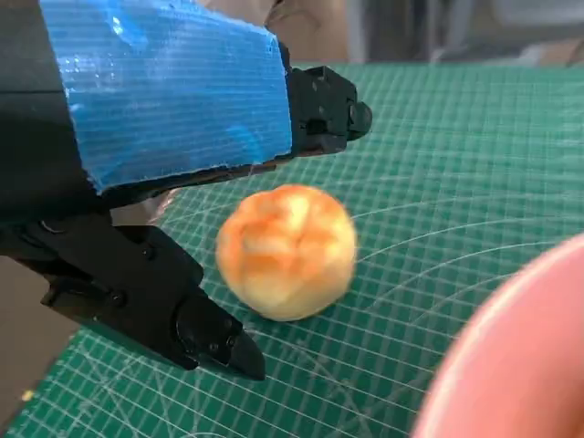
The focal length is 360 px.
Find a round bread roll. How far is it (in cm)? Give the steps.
Location: (286, 245)
Edges: (221, 273), (355, 233)
Apparent size = √((355 − 221)² + (273 − 233)²) = 140 px
Physical size ≈ 7.6 cm
Distance from the camera = focal length × physical size / apparent size = 360 × 7.6 / 140 = 19.5 cm
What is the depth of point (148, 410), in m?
0.191
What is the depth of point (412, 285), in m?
0.199
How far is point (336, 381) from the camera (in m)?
0.178
